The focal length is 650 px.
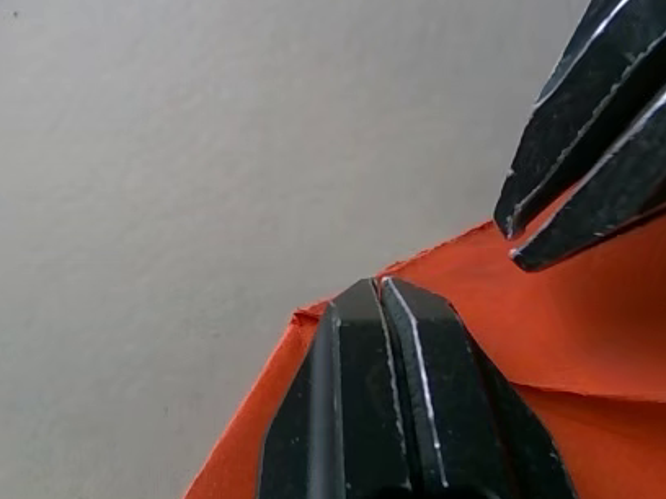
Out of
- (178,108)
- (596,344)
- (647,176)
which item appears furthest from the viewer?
(178,108)

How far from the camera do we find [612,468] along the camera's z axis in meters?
0.086

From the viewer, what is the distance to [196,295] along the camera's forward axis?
4.29 inches

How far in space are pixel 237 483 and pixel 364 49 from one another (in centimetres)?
8.2

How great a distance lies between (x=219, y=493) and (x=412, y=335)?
0.130 feet

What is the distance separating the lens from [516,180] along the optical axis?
3.63 inches

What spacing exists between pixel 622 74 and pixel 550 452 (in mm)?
46

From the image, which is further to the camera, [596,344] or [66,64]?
[66,64]

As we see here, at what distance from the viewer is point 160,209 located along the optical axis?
0.381 ft

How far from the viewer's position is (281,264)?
0.361ft

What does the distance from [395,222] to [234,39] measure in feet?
0.169

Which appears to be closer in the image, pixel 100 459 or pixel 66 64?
pixel 100 459

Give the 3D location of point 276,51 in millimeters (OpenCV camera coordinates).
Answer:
(-11, -39, 127)

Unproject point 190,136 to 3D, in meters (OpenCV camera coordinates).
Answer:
(-0.027, -0.021, 0.122)

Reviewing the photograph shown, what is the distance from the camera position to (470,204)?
0.111m

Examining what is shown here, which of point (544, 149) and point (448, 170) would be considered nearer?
point (544, 149)

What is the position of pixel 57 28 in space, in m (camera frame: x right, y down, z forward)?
(-0.058, -0.047, 0.136)

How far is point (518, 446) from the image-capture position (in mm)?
63

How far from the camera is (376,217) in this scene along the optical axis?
11.2cm

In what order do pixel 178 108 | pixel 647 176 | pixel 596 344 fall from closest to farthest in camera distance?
pixel 647 176
pixel 596 344
pixel 178 108

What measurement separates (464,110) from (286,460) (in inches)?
3.02

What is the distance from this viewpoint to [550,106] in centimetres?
8.8

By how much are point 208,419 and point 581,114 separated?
70 millimetres
